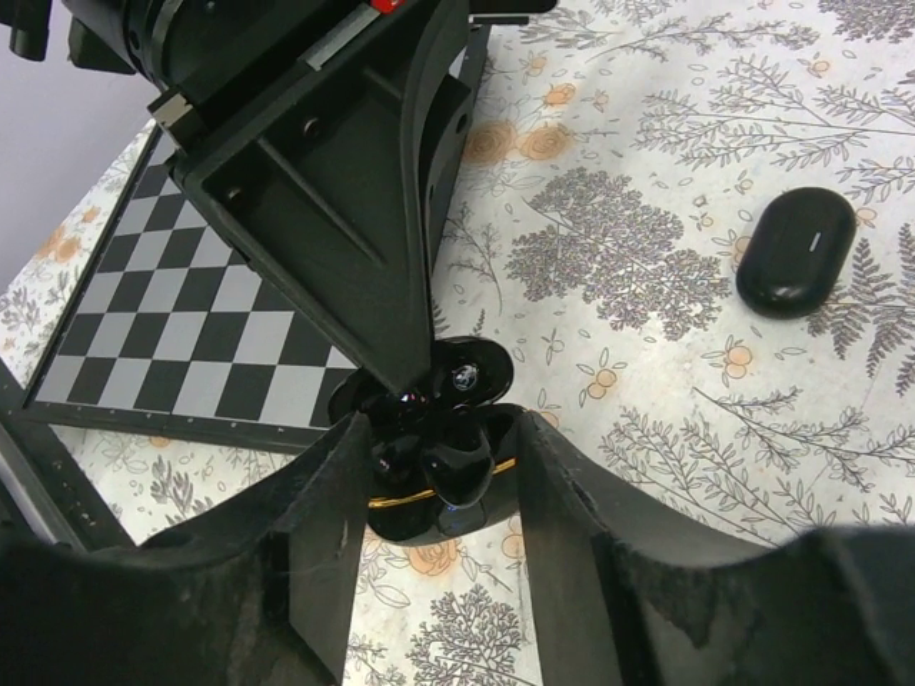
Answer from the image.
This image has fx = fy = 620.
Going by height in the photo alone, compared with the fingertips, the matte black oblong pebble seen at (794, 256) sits higher.
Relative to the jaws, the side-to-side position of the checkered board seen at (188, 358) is 6.5 in to the left.
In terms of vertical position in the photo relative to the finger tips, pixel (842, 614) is further down.
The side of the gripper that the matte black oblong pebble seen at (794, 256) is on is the right.
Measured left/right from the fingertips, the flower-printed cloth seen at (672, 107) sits 5.2 in to the right.
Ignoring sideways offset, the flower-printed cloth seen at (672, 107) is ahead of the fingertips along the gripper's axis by 10.1 in.
